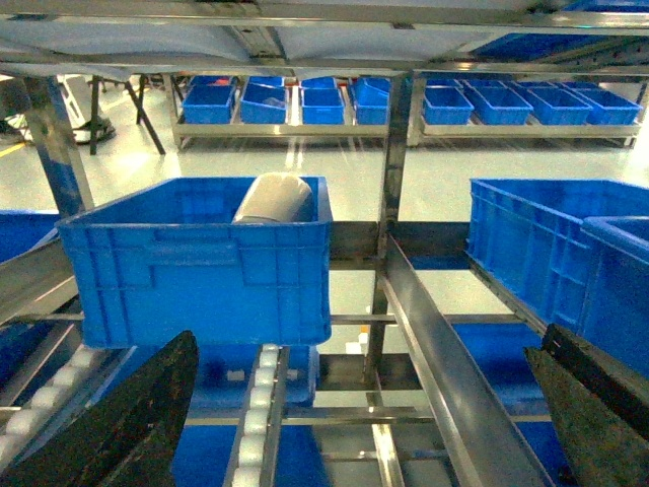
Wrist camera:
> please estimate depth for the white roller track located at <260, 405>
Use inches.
approx. 17.4 inches
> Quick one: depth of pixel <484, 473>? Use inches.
approx. 14.6 inches
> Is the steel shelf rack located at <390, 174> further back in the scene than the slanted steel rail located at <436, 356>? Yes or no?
yes
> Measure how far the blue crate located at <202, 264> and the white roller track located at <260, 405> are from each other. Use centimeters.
approx. 17.1 centimeters
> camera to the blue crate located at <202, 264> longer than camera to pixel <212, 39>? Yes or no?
yes
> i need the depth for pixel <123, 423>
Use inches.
approx. 2.8 inches
